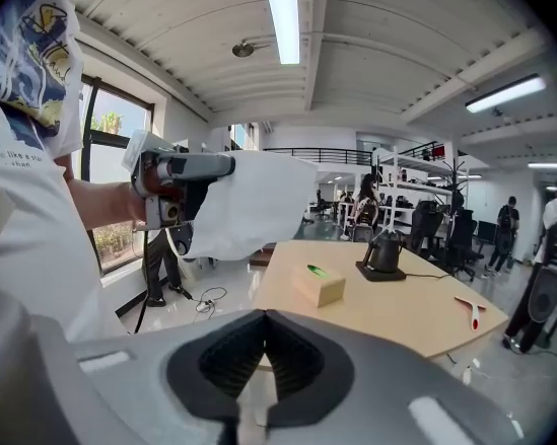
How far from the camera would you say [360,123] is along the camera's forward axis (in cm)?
241.2

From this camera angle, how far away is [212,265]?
216.0 cm

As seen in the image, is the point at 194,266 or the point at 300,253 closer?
the point at 300,253

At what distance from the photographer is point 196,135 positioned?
2304 millimetres

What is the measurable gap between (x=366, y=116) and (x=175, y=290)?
412.5 cm

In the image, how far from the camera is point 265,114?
2.456 meters

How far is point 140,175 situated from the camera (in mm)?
155

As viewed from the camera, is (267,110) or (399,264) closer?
(399,264)

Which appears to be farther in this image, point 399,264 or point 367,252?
point 399,264

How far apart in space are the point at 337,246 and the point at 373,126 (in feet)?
9.315

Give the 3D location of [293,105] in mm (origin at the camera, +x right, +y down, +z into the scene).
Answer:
(291, -2040, 2363)

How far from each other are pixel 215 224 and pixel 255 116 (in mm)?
3027

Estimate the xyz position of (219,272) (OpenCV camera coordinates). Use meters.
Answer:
(-0.891, 0.752, 2.151)

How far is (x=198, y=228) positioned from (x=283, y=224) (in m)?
0.113

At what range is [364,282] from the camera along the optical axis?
581 mm

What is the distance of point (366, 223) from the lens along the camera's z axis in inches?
92.40

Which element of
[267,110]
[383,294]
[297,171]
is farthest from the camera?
[267,110]

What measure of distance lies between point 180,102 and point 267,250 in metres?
2.868

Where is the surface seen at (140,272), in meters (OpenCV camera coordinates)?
(-1.579, 0.549, 1.314)

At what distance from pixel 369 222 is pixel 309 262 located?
202.1 cm

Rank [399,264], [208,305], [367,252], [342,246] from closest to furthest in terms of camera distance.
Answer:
[367,252] → [399,264] → [342,246] → [208,305]

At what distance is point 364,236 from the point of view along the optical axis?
2.344m

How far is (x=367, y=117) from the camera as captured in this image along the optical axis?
2.362m
